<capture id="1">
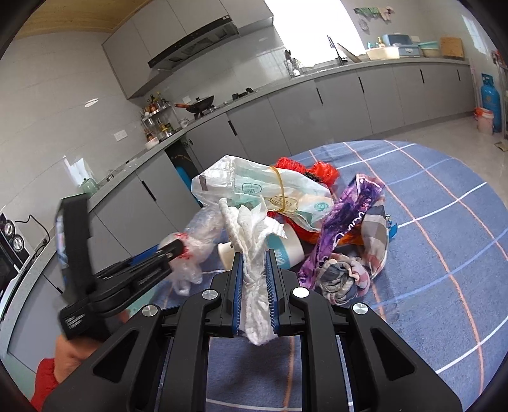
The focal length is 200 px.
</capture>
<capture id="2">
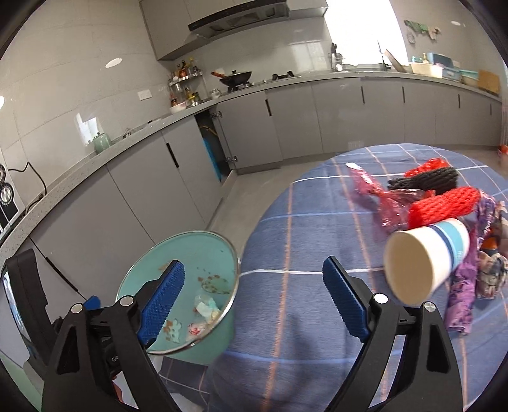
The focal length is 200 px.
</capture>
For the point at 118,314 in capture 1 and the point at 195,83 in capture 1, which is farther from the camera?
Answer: point at 195,83 in capture 1
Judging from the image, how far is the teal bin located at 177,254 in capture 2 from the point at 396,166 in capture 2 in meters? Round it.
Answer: 0.4
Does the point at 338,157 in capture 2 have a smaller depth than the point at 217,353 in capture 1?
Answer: No.
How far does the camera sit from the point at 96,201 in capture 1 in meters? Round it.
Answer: 0.7
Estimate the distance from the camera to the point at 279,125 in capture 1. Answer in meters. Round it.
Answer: 1.6
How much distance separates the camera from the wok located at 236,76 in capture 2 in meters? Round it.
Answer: 1.5
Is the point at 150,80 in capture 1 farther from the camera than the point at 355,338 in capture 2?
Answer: Yes.
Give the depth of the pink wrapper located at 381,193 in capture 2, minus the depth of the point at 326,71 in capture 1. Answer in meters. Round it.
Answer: -1.0
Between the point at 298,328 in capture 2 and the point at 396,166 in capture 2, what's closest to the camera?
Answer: point at 298,328 in capture 2
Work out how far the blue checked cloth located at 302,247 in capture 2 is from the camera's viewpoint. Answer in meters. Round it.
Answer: 0.2
